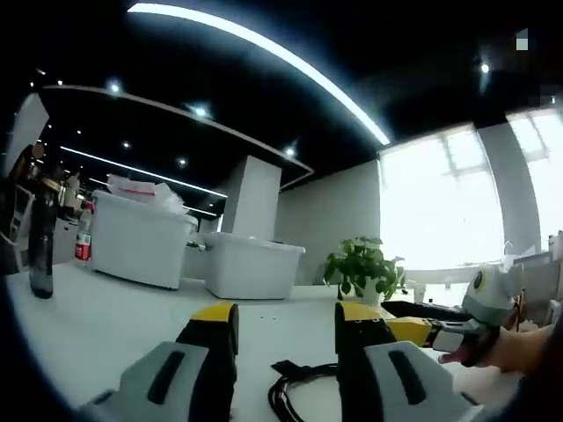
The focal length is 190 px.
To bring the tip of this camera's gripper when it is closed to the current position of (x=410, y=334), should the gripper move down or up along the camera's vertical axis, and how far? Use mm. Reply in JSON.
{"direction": "down", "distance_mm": 62}

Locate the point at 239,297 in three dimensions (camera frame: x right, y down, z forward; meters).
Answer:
(-0.179, 0.312, 0.631)

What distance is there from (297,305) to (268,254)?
235 mm

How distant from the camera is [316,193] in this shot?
12.533 ft

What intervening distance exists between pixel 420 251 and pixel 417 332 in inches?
94.35

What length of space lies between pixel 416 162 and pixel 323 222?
198.7 cm

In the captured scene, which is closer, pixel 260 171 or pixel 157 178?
pixel 260 171

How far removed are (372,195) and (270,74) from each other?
2303mm

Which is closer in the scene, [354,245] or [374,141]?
[354,245]

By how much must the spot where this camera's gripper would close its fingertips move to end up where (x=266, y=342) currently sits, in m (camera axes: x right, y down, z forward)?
(-0.041, 0.209, 0.185)

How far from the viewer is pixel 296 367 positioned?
214 mm

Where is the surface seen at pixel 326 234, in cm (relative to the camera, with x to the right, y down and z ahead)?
(70.4, 35.7, 326.9)

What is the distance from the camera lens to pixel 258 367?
0.681 feet

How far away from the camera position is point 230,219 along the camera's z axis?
3057 mm

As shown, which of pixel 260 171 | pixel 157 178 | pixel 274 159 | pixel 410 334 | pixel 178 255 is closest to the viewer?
pixel 410 334

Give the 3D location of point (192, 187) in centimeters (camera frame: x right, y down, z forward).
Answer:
(-275.8, -77.2, 483.8)

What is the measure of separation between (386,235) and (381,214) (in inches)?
12.44

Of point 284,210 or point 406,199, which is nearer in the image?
point 406,199

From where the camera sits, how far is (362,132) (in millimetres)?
2639

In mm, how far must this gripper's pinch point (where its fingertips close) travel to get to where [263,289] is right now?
627

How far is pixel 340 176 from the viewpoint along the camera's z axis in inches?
132.62

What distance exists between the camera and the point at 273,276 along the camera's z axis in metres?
0.72

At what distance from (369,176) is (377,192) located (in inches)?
13.81

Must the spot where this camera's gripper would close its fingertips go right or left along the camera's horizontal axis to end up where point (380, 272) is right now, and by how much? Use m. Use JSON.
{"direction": "right", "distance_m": 0.423}

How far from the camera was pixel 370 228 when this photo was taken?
8.428ft

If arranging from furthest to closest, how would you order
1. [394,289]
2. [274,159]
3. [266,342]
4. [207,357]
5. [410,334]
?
[274,159] > [394,289] > [266,342] > [410,334] > [207,357]

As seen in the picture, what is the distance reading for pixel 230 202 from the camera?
3.28 metres
